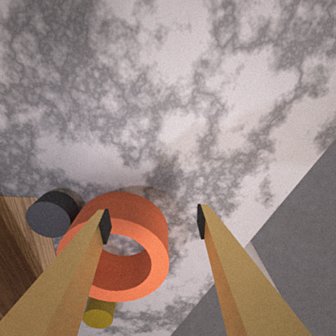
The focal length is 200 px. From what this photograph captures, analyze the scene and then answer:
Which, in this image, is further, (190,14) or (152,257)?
(152,257)

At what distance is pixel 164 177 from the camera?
216 mm

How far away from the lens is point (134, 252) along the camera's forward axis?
25.5 centimetres

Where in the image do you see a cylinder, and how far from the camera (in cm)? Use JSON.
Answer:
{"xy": [52, 214], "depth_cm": 20.4}

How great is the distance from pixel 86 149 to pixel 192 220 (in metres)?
0.141

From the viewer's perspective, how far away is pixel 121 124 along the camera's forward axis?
194 millimetres

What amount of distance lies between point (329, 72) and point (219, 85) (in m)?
0.098

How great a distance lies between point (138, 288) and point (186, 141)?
162mm

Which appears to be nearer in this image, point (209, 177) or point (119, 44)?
point (119, 44)

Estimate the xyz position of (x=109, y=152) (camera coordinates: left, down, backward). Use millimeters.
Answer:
(60, -16, -204)

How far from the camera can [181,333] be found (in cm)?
175.8

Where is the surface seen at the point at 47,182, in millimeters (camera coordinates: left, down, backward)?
(131, 16, -216)

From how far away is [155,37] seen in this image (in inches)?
6.59

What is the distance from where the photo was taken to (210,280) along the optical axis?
276 mm

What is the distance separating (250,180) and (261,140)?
0.045 meters

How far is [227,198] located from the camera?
22.7 cm

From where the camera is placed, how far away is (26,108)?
0.612ft
